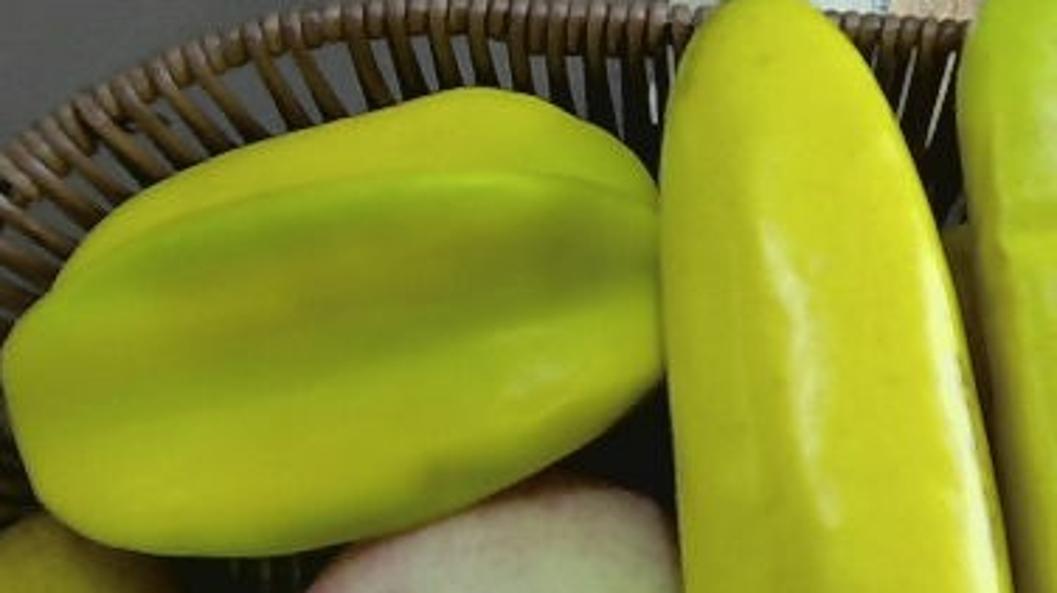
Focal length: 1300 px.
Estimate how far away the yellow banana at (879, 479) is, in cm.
15.5
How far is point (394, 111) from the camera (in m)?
0.20
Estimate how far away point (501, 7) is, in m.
0.20
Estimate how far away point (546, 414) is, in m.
0.18
